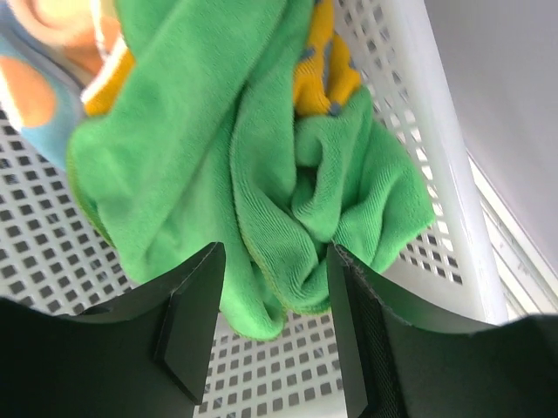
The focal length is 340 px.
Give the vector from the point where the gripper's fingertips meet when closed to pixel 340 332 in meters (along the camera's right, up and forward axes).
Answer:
(0.024, -0.026, -0.028)

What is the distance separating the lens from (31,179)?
0.218 meters

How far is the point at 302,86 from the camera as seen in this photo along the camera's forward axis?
0.168 meters

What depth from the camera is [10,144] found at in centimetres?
21.0

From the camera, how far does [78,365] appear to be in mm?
49

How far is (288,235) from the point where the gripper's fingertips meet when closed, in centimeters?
3.6

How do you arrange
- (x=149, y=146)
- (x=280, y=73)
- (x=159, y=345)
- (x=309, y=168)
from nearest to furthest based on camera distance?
1. (x=159, y=345)
2. (x=280, y=73)
3. (x=309, y=168)
4. (x=149, y=146)

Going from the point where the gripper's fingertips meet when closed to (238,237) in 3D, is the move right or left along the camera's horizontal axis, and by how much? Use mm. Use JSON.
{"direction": "left", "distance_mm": 21}

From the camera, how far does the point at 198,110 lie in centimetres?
17.7

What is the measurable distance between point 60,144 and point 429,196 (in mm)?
224

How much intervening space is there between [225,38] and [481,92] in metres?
0.173

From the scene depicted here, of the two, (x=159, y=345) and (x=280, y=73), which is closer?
(x=159, y=345)

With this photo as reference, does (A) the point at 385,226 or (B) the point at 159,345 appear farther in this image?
(A) the point at 385,226

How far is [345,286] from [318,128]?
89 mm

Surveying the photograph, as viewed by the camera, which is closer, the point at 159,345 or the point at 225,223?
the point at 159,345

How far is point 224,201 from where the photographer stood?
0.616ft

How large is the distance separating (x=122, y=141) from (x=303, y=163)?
0.113 metres

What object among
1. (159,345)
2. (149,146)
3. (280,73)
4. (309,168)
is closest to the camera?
(159,345)

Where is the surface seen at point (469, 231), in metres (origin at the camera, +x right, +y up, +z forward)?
(0.098, -0.012, 0.176)

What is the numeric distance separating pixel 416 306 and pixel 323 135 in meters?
0.108

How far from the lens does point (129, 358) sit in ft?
0.191

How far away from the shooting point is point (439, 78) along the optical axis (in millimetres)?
159

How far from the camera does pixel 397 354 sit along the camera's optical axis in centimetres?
6.3

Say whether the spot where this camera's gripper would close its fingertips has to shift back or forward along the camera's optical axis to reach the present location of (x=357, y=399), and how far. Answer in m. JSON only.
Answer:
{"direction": "back", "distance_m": 0.057}

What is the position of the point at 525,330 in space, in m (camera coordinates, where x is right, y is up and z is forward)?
(0.026, -0.013, 0.035)

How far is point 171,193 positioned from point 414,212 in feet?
0.444

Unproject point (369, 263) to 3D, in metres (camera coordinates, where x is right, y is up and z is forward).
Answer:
(0.052, -0.032, 0.198)
